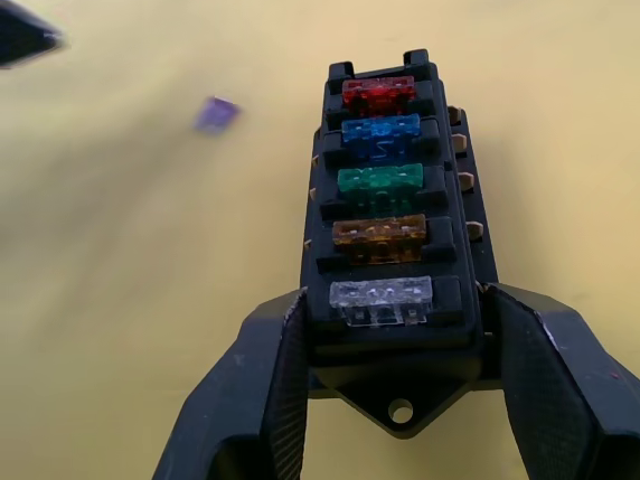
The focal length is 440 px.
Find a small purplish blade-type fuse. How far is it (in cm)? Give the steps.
Position in the image: (388, 301)
Opposite edges: (331, 305), (431, 300)
Apparent size = √((431 − 331)² + (305 − 300)²) = 100 px
Actual size ≈ 2.0 cm
Distance from the camera = focal length × actual size ÷ apparent size = 440 × 2.0 ÷ 100 = 8.8 cm
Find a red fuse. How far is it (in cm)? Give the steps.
Position in the image: (386, 96)
Opposite edges: (342, 99), (415, 94)
Apparent size = √((415 − 342)² + (99 − 94)²) = 73 px
Actual size ≈ 2.0 cm
Distance from the camera = focal length × actual size ÷ apparent size = 440 × 2.0 ÷ 73 = 12.1 cm
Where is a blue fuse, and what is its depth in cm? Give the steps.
Position in the image: (376, 139)
Opposite edges: (342, 141), (418, 135)
Apparent size = √((418 − 342)² + (141 − 135)²) = 76 px
Actual size ≈ 1.9 cm
Distance from the camera = focal length × actual size ÷ apparent size = 440 × 1.9 ÷ 76 = 11.0 cm
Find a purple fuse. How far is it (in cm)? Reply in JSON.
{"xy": [217, 114], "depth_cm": 19.6}
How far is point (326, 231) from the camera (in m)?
0.11
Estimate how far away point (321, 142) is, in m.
0.12
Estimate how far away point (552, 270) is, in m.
0.12
